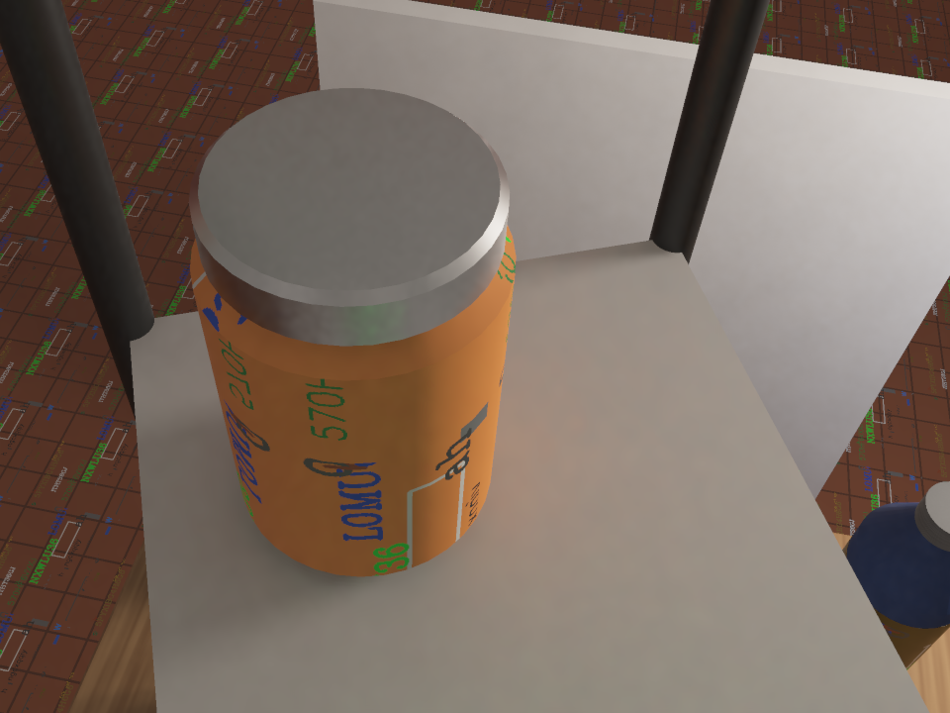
Q1. From where this photo was taken, how far away is the jar at pixel column 355, row 321? Roughly is fine.
A1. About 18cm

Q2. For this image, determine the depth of point column 239, row 617. Roughly is fine.
A2. About 25cm

Q3. What is the Euclidean distance between the jar at pixel column 355, row 321 and point column 868, row 645? Roughly is fine.
A3. About 16cm

Q4. How much deeper does point column 949, row 485 sit in the image than point column 868, row 645? Roughly is fine.
A4. About 22cm

Q5. Compute the depth of point column 137, row 64 in camera coordinates. Roughly is fine.
A5. About 212cm

Q6. Who is nearer to the camera, point column 928, row 362 or point column 446, row 319?
A6. Point column 446, row 319

Q7. From the camera, how far is point column 337, row 215? Roughly is fine.
A7. About 19cm

